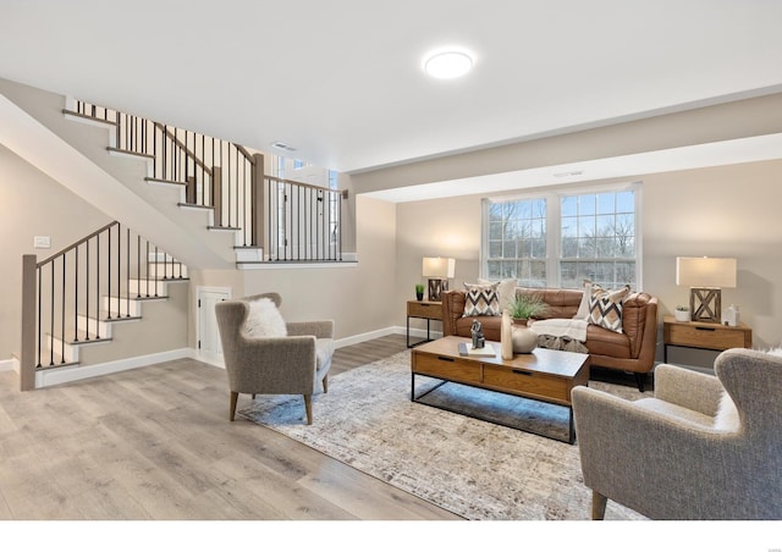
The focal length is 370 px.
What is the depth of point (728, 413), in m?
1.32
